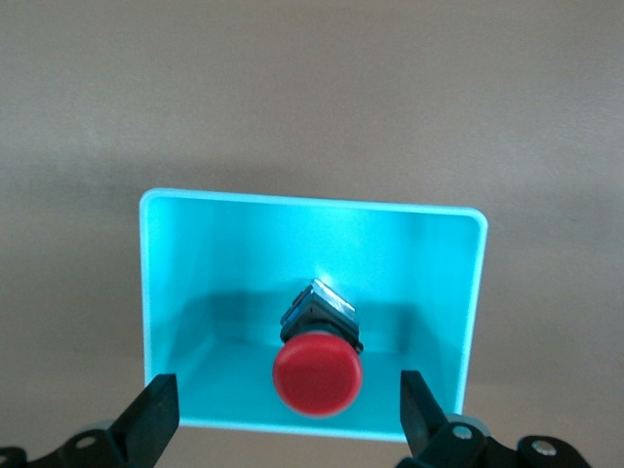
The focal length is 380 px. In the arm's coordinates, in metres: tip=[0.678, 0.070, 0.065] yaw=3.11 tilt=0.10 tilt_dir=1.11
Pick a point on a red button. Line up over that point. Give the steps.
Red button: pixel (317, 368)
Going straight down, the gripper lands at: (291, 381)
Gap right in the picture ≈ 0.012 m
Gap up in the picture ≈ 0.009 m
Picture right, in the arm's axes = (cos(yaw), sin(yaw)) = (cos(3.11), sin(3.11)) = (-1.000, 0.032)
Picture up, in the arm's axes = (-sin(yaw), cos(yaw)) = (-0.032, -1.000)
Move = gap right × picture right + gap up × picture up = 0.012 × (-1.000, 0.032) + 0.009 × (-0.032, -1.000) = (-0.012, -0.009) m
Target = tip + move = (0.678, 0.070) + (-0.012, -0.009) = (0.666, 0.061) m
Length of the move = √((-0.012)² + (-0.009)²) = 0.015 m
Lined up before moving (within 0.02 m)? 0.015 < 0.02, so yes
